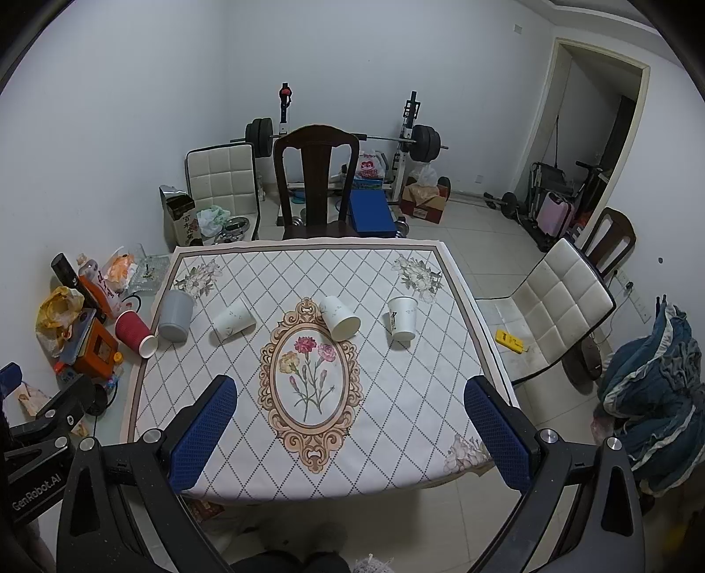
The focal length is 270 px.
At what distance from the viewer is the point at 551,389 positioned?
1.268 m

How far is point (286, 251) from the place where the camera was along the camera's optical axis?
2.550 ft

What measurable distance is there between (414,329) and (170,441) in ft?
1.832

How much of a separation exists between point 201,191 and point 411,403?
1.456 metres

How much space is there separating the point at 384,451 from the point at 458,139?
2.651 metres

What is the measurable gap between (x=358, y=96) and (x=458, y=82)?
917 millimetres

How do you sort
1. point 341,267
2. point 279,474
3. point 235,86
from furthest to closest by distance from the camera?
point 235,86, point 341,267, point 279,474

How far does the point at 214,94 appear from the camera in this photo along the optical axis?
4.202 ft

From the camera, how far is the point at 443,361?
0.587 m

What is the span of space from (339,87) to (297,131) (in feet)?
3.533

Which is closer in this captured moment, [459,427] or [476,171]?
[459,427]

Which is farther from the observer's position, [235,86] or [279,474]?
[235,86]

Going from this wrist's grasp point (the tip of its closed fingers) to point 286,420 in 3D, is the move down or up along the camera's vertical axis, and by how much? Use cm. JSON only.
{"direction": "down", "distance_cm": 19.5}

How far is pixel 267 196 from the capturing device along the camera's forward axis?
7.522 ft

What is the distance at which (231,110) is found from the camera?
1.631 metres

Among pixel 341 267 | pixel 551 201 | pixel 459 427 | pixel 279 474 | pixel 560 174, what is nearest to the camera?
pixel 279 474

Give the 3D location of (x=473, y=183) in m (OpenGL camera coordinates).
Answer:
(1.316, 1.251, -2.530)

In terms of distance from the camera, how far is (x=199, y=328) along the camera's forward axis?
22.99 inches

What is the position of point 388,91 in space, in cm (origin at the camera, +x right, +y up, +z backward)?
(30.7, 169.6, -172.4)

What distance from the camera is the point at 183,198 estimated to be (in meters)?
1.017

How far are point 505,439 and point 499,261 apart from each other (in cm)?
230.7

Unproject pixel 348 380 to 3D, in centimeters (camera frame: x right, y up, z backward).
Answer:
(-0.4, -16.6, -54.3)

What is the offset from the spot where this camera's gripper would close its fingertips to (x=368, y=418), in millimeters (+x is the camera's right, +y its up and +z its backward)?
(34, -194, -364)

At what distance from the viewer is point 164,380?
484 millimetres

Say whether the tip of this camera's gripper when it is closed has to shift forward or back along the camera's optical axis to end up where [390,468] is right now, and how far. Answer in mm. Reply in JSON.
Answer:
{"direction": "forward", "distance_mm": 299}

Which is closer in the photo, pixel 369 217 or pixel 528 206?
pixel 369 217

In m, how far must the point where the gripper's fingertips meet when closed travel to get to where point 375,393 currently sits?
0.430
